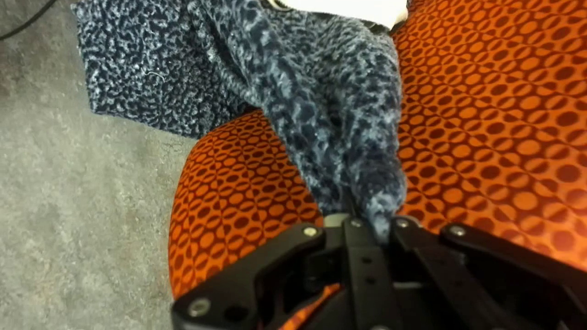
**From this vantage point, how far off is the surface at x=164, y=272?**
That's 1291 mm.

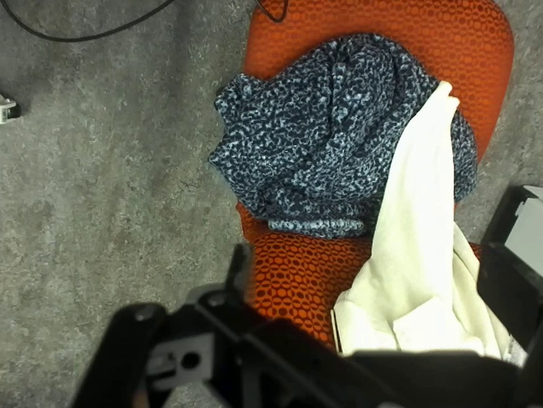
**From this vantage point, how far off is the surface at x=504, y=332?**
That's 586 mm.

